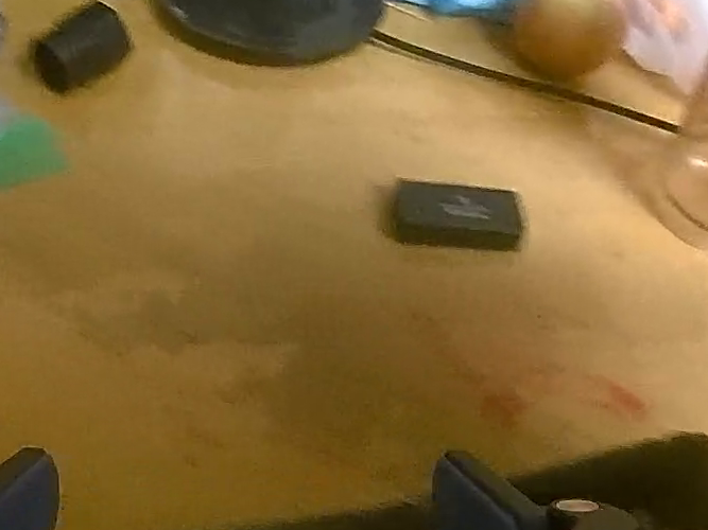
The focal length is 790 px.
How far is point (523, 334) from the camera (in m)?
0.345
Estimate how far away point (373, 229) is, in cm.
37.7
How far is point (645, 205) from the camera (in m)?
0.406
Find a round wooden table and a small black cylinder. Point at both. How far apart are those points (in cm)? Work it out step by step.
Round wooden table: at (201, 267), depth ≈ 35.5 cm
Small black cylinder: at (84, 45), depth ≈ 40.6 cm
Difference in the image plane ≈ 13.8 cm
Depth difference = 40.6 − 35.5 = 5.1 cm
Total distance = √(difference in the image plane² + depth difference²) = √(13.8² + 5.1²) = 14.7 cm
